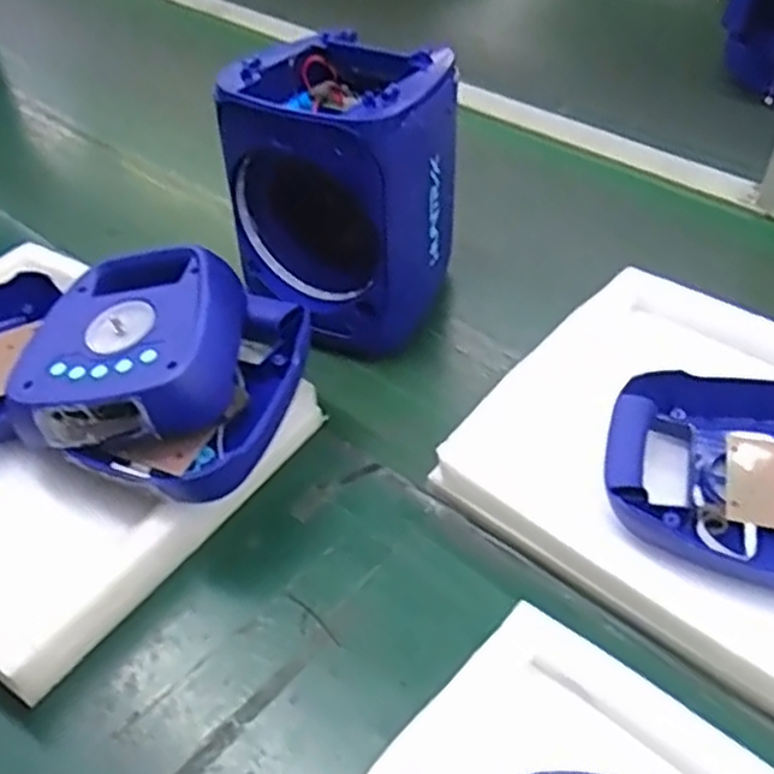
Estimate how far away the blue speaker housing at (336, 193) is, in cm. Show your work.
Edge pixels: (336, 30), (336, 351)
Physical span ≈ 27.1 cm
Span in the image = 351 - 30 = 321 px
Focal length ≈ 820 px
Depth = focal length · physical span / span in the image = 820 · 27.1 / 321 = 69.2 cm
